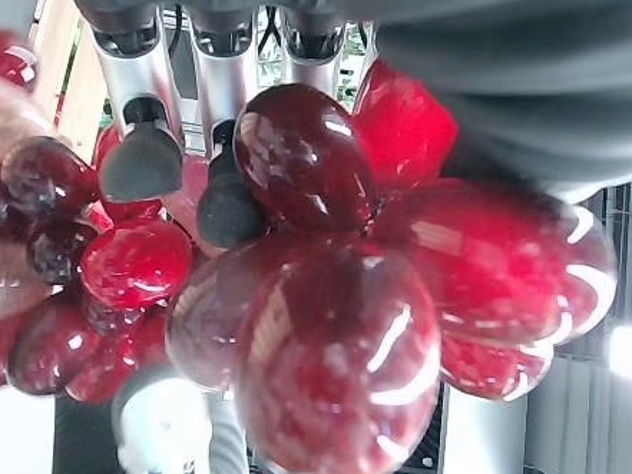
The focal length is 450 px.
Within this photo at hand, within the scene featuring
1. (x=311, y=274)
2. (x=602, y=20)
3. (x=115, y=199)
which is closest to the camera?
(x=602, y=20)

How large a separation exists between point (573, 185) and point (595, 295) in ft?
0.058

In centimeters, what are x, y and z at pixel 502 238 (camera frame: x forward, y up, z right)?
(6.6, 0.0, 2.6)

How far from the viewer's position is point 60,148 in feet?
0.356

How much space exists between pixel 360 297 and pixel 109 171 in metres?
0.064

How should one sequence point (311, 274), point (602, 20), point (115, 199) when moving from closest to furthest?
1. point (602, 20)
2. point (311, 274)
3. point (115, 199)

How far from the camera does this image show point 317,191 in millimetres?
75

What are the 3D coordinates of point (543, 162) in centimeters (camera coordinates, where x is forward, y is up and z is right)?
(6.1, 1.0, 3.0)

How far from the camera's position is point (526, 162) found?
0.206 feet

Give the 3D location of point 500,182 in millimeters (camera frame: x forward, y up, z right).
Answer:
(70, 8, 28)

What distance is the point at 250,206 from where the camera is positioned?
3.27 inches

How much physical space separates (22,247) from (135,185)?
34 millimetres

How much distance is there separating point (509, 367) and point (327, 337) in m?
0.038

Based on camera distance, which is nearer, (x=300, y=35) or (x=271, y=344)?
(x=271, y=344)

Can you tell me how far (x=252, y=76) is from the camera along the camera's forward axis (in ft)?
0.383

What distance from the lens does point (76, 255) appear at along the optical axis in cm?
10.3

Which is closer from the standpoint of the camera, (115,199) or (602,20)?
(602,20)

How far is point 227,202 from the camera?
0.084 meters

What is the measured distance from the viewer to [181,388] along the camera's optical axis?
4.62 inches

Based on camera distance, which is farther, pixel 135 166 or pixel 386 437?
pixel 135 166

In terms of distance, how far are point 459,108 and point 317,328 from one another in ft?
0.112

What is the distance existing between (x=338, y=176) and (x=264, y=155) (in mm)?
13

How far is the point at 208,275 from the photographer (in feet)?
0.256
